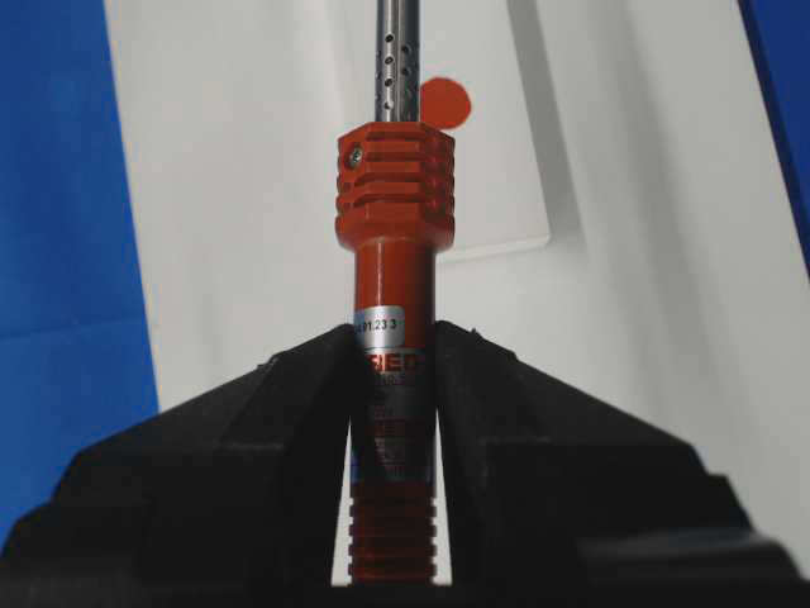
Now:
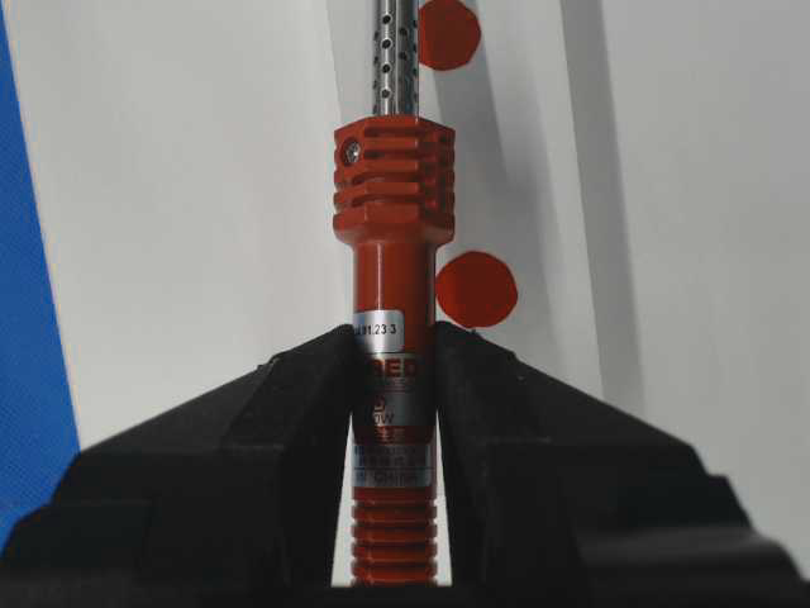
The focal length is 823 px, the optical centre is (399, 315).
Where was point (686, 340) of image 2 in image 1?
[604, 162]
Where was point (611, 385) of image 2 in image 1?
[550, 197]
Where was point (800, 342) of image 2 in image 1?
[690, 161]
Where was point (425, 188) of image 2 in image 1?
moved
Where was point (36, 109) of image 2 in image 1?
[118, 20]
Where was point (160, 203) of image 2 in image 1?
[207, 80]
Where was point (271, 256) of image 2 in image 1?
[290, 113]
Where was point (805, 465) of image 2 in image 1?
[705, 252]
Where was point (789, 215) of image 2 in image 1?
[671, 72]
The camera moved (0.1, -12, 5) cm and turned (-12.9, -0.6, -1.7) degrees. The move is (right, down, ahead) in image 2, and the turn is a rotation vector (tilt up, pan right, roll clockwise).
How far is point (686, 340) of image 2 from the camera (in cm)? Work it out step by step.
In image 1: (604, 162)
Lens distortion: small
With the camera's turn undone = (604, 162) rotated by (12.9, 0.6, 1.7) degrees = (636, -35)
Parallax in y = -35 - 340 = -375 px
Pixels from centre = -35 - 315 = -350 px
Depth = (focal length * move down - pixels from centre * move ahead) / parallax = (823 * (-12) - (-350) * 5) / (-375) = (-9876 - (-1750)) / (-375) = -8126 / (-375) = 21.7 cm
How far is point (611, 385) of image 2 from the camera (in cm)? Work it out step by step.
In image 1: (550, 197)
Lens distortion: small
With the camera's turn undone = (550, 197) rotated by (12.9, 0.6, 1.7) degrees = (575, 3)
Parallax in y = 3 - 385 = -382 px
Pixels from centre = 3 - 315 = -312 px
Depth = (focal length * move down - pixels from centre * move ahead) / parallax = (823 * (-12) - (-312) * 5) / (-382) = (-9876 - (-1560)) / (-382) = -8316 / (-382) = 21.8 cm
